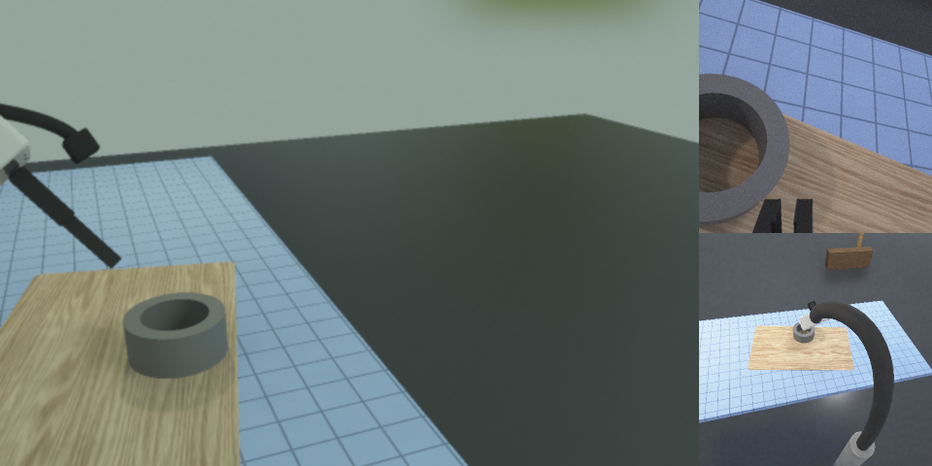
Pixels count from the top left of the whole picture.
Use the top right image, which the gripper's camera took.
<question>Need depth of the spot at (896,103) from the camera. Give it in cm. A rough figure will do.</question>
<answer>33cm</answer>
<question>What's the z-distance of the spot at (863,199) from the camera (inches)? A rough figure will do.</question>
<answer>10in</answer>
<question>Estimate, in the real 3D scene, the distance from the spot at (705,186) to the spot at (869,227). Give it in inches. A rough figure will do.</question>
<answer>6in</answer>
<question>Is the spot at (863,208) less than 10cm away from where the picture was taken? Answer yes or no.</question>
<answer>no</answer>
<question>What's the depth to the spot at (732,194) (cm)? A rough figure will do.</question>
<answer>18cm</answer>
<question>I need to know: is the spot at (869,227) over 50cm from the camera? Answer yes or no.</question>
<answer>no</answer>
